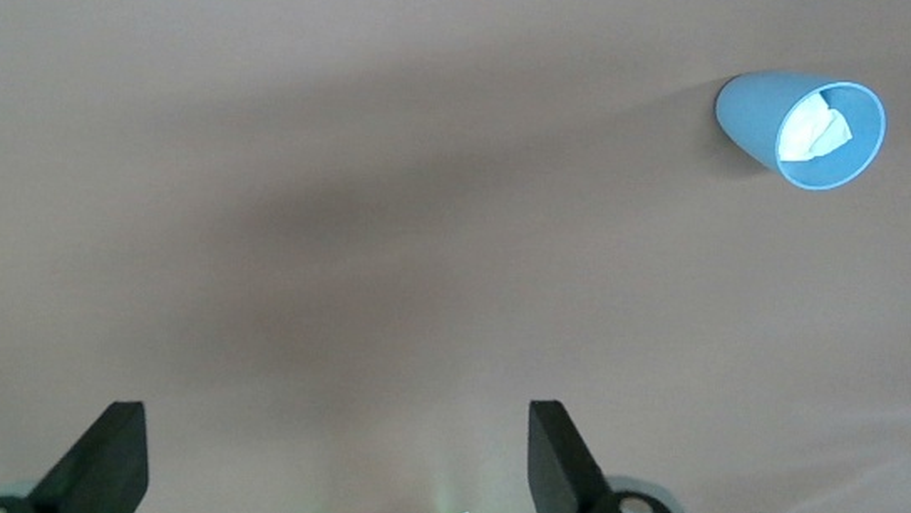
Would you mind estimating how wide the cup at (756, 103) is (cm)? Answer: about 7.8 cm
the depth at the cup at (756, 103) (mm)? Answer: about 489 mm
